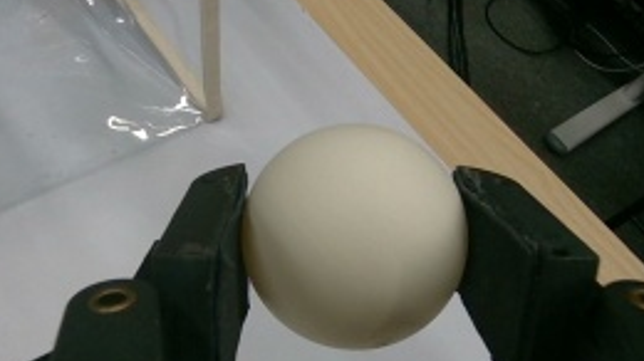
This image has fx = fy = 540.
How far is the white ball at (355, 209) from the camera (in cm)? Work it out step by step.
True span ≈ 3.6 cm
Opposite edges: (355, 127), (355, 347)
Span in the image = 347 - 127 = 220 px
Depth = focal length · true span / span in the image = 540 · 3.6 / 220 = 8.8 cm
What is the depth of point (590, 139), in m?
1.365
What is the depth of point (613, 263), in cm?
38.4
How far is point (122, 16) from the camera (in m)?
0.371
